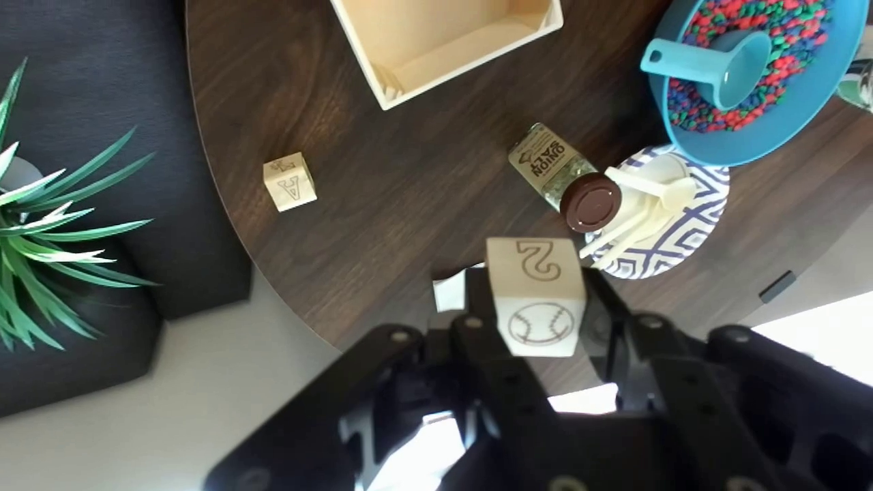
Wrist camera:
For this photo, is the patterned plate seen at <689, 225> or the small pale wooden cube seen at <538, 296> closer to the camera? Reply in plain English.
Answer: The small pale wooden cube, I think.
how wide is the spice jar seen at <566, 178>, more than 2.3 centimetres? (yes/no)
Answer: yes
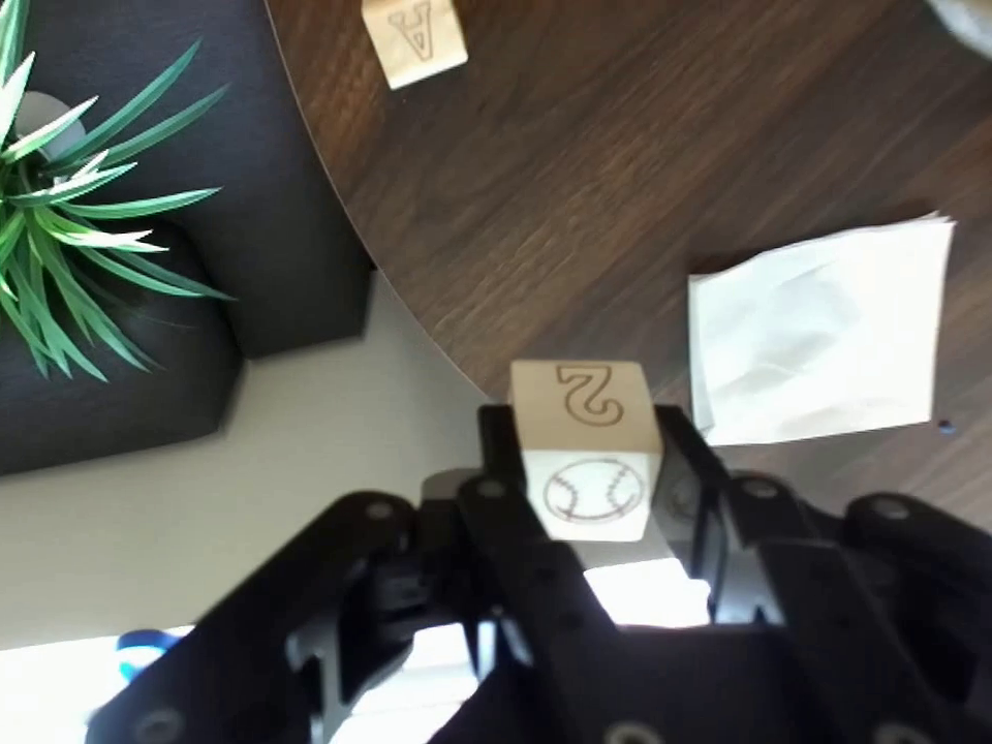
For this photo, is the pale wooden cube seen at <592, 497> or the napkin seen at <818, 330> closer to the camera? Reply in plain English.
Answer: The pale wooden cube, I think.
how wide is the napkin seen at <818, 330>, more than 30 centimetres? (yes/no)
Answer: no
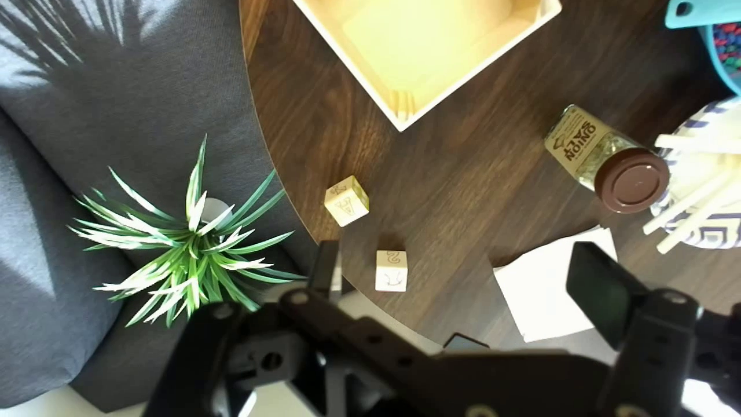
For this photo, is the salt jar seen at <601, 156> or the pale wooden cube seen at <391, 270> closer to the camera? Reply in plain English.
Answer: The salt jar, I think.
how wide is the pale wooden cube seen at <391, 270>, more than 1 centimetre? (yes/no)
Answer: yes
